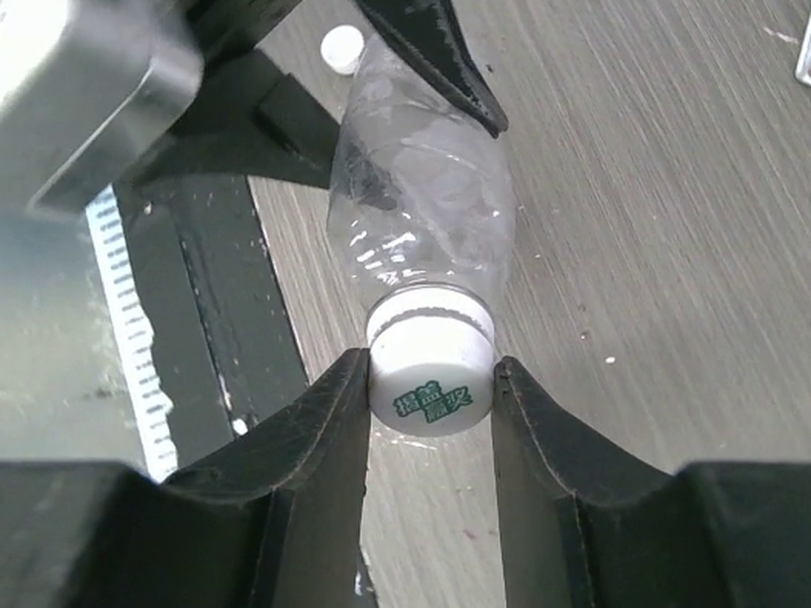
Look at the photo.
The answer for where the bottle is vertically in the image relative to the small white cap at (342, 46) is down.
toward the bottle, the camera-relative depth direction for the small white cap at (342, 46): closer
